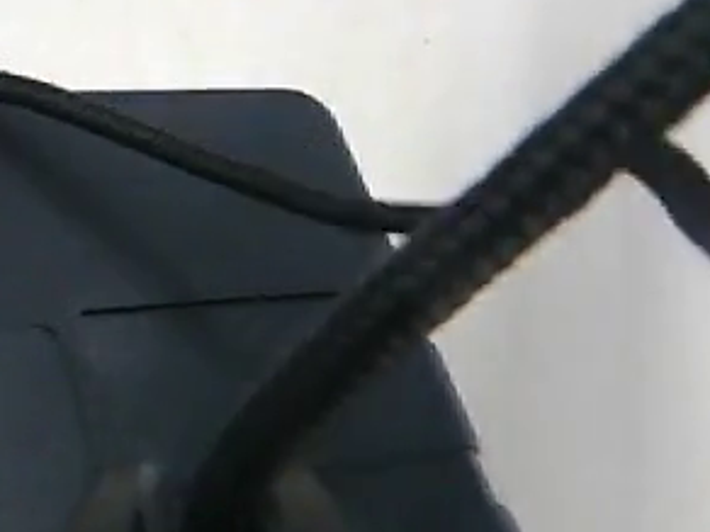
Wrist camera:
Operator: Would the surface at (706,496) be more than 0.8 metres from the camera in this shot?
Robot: No
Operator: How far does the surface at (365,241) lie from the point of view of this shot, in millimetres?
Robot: 267 millimetres
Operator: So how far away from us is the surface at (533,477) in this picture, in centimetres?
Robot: 31.8 centimetres
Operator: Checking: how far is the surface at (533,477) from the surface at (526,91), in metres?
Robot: 0.149 metres
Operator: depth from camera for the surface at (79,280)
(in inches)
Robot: 9.1 inches
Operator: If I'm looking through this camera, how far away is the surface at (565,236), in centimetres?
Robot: 37.8 centimetres
